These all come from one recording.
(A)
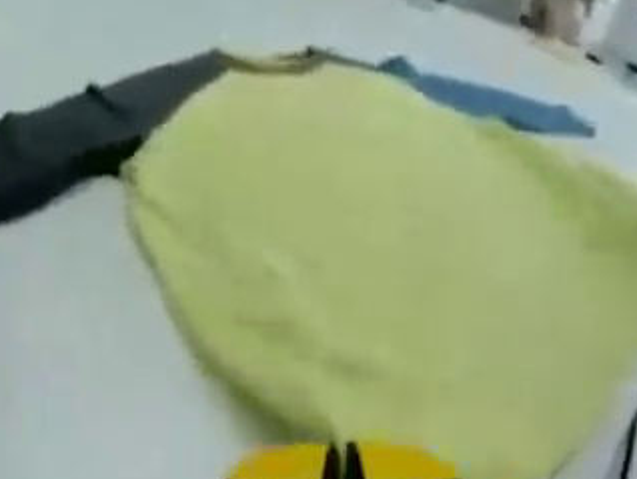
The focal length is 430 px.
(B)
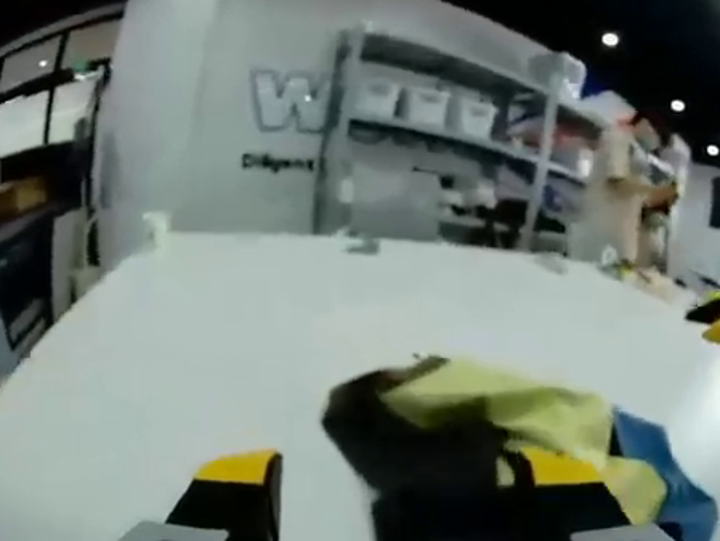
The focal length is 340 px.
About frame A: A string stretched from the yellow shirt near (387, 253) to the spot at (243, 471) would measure 6.5 in.
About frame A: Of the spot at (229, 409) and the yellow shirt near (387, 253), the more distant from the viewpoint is the yellow shirt near (387, 253).
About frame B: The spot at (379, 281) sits 24.3 in from the camera.
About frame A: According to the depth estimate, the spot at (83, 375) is 5.9 in from the camera.
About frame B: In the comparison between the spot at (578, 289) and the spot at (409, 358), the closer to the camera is the spot at (409, 358).
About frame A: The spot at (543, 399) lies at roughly 6.7 in from the camera.
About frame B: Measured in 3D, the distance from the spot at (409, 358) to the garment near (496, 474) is 8.0 in.
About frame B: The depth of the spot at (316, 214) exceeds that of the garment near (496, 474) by 94.9 in.
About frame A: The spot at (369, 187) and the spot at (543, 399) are 6.8 in apart.
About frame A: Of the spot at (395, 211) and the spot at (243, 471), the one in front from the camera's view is the spot at (243, 471).
